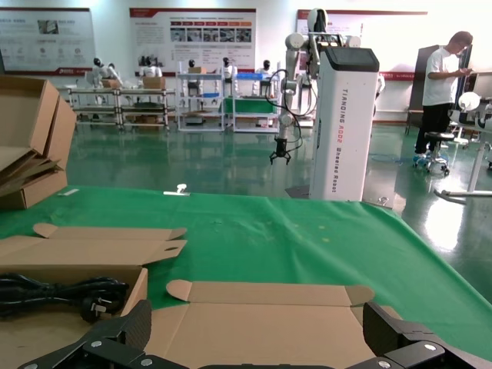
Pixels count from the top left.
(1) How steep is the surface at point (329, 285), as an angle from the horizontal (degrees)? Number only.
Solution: 0
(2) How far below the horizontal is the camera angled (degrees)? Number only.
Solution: 19
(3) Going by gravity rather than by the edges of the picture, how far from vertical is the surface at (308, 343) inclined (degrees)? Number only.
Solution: 88
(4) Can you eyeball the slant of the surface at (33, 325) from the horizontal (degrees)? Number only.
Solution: 2
